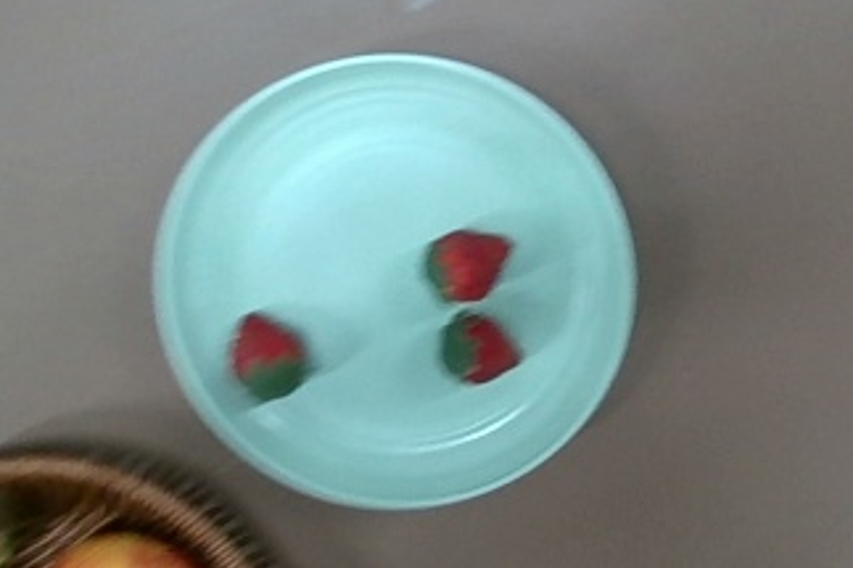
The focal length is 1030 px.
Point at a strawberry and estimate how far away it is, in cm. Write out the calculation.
Pixel: (481, 352)
Endpoints: (448, 322), (501, 374)
Span in the image = sqrt((501 - 448)^2 + (374 - 322)^2) = 74 px
Physical span ≈ 3.2 cm
Depth = focal length * physical span / span in the image = 1030 * 3.2 / 74 = 44.5 cm
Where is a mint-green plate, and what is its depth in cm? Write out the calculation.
Pixel: (310, 204)
Endpoints: (154, 282), (635, 282)
Span in the image = 635 - 154 = 481 px
Physical span ≈ 20.1 cm
Depth = focal length * physical span / span in the image = 1030 * 20.1 / 481 = 43.0 cm
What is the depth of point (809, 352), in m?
0.470
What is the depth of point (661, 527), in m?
0.491
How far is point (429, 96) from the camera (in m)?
0.425
